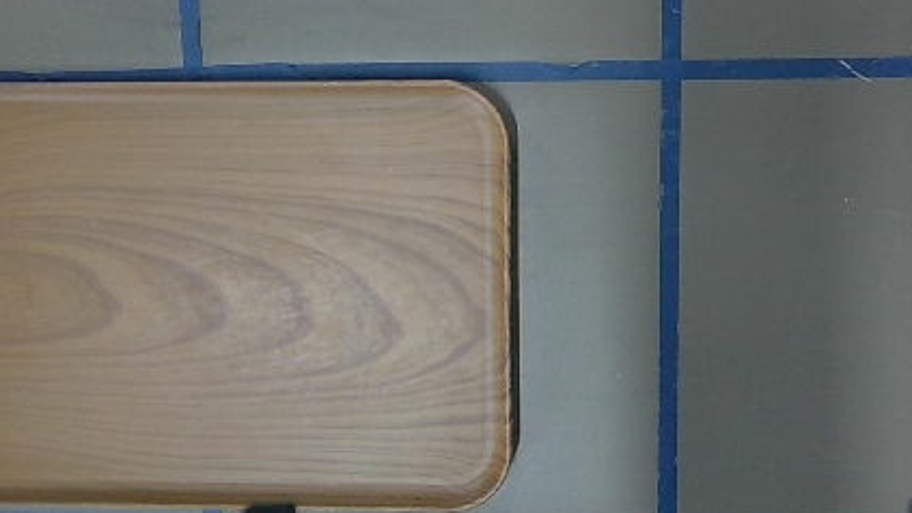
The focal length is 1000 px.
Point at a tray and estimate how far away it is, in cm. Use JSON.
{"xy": [218, 292], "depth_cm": 52.4}
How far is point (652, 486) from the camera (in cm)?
52.5
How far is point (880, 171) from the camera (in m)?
0.503
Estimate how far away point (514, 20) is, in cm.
50.4
